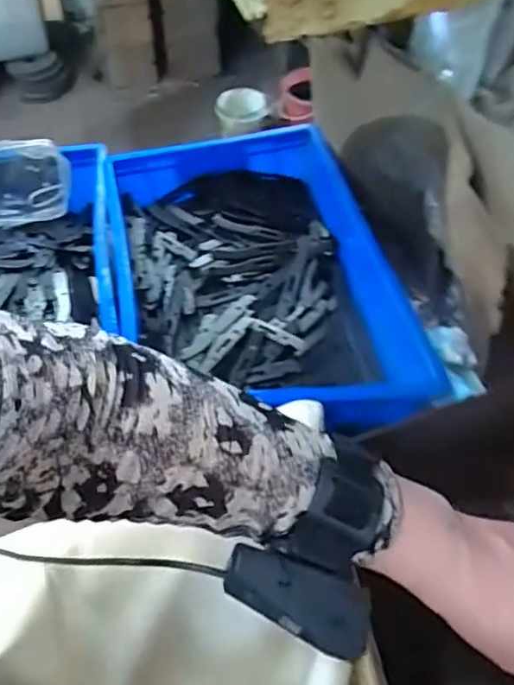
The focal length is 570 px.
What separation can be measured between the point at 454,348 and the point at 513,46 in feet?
0.964

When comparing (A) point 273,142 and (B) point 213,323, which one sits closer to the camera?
(B) point 213,323

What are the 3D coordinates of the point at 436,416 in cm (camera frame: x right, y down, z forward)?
(16.1, 6.3, 56.0)

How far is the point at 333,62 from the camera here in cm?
61.4

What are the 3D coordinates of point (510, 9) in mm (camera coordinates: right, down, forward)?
(232, -307, 512)

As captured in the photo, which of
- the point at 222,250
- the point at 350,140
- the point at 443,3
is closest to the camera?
the point at 443,3

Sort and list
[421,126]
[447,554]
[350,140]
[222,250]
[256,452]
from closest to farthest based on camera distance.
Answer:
1. [256,452]
2. [447,554]
3. [421,126]
4. [350,140]
5. [222,250]

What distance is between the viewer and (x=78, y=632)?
35.5 centimetres

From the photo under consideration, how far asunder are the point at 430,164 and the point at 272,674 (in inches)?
18.87

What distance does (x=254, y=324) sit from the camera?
2.242 feet

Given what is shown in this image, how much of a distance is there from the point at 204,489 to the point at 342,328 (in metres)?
0.443

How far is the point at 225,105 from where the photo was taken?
6.053 ft

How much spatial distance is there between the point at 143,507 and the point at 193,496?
26 mm

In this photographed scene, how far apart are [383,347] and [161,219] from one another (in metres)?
0.329

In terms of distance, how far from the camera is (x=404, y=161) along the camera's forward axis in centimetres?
62.8

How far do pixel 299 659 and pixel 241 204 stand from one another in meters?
0.533

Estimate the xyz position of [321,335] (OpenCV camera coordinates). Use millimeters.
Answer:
(74, -12, 697)

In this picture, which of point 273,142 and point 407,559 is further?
point 273,142

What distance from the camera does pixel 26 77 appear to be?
77.22 inches

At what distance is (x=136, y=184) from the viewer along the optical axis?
0.780 meters

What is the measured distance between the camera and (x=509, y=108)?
525 mm

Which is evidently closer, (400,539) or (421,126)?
(400,539)

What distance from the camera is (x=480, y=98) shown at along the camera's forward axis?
0.525m
